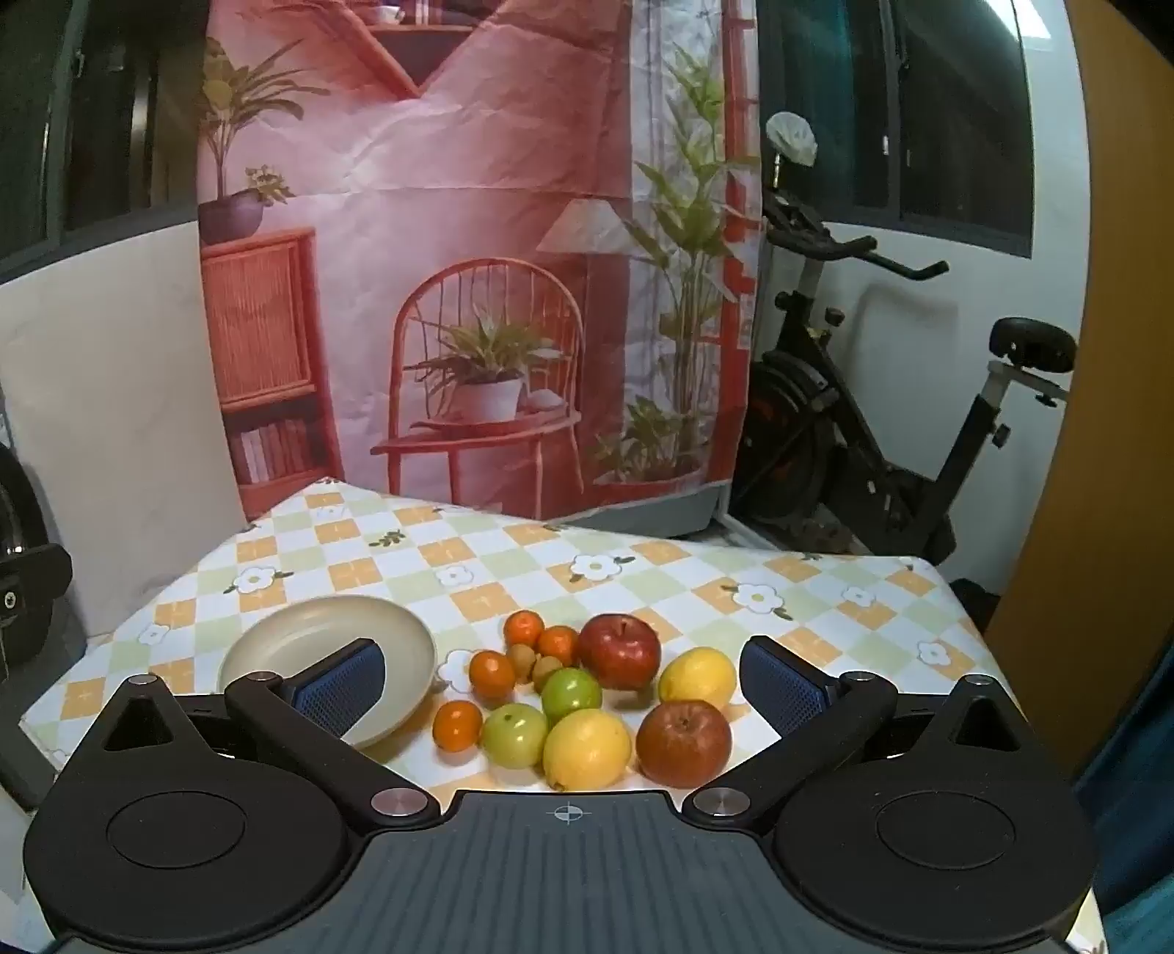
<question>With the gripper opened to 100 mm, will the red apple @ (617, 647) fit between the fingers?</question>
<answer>yes</answer>
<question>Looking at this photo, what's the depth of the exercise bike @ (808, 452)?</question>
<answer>1364 mm</answer>
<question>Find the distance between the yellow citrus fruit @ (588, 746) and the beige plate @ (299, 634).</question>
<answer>302 mm</answer>
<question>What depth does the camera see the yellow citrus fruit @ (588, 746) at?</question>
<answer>336 mm</answer>
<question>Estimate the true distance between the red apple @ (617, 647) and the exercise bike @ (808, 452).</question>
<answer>1165 mm</answer>
